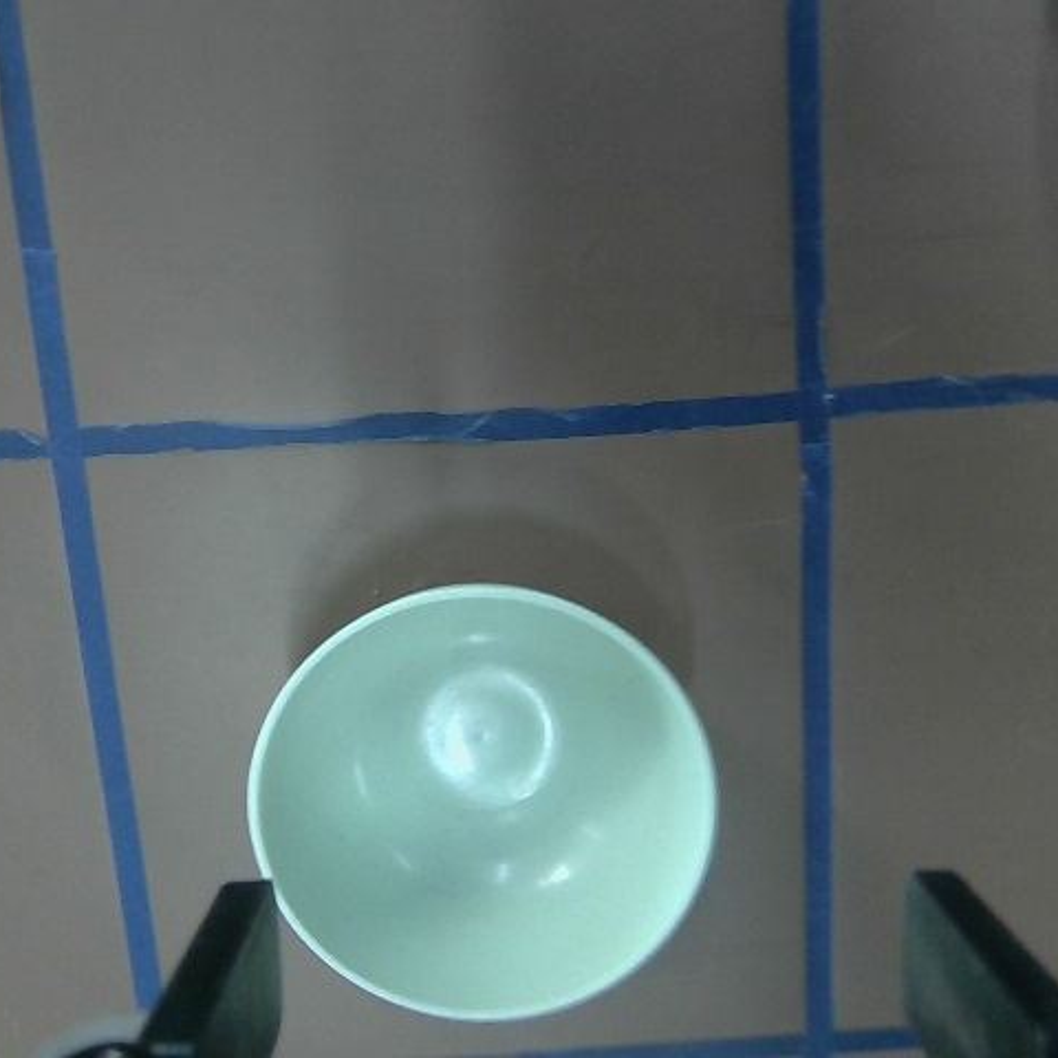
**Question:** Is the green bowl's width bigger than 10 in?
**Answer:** no

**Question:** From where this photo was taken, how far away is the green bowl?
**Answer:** 13.4 in

